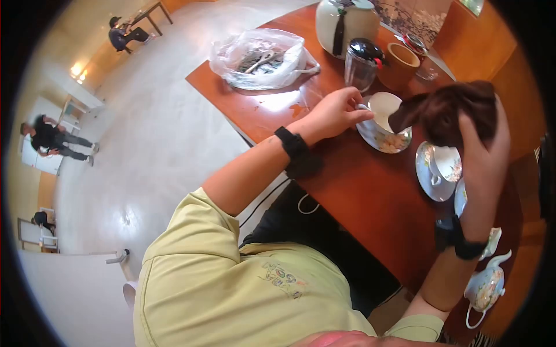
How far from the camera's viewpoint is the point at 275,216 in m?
0.512

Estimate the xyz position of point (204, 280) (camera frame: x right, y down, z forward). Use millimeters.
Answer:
(-82, 112, 158)

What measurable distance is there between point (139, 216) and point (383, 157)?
1706mm

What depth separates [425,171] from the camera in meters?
0.305

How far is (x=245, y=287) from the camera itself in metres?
0.184

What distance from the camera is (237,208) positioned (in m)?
0.344

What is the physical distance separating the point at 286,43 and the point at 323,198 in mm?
422

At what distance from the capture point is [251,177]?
30.6 cm

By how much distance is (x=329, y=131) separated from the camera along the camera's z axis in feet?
0.953

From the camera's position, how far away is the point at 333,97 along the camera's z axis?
0.919 ft

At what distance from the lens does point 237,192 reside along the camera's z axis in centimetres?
31.6

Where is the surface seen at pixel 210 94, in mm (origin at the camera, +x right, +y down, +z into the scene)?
(-197, -239, 441)

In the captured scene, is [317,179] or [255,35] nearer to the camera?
[317,179]

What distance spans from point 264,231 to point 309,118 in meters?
0.339

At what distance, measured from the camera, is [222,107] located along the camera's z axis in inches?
16.67

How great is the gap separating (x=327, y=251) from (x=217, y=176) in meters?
0.333

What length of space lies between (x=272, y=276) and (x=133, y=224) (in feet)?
5.181

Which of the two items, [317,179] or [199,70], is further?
[199,70]

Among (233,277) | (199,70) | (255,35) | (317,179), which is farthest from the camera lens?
(199,70)

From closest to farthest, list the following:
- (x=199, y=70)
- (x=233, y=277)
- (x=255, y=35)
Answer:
(x=233, y=277) → (x=255, y=35) → (x=199, y=70)

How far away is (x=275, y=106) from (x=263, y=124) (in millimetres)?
57

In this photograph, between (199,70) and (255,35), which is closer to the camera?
(255,35)

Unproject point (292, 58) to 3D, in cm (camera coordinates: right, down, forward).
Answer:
(3.0, -29.0, 35.9)
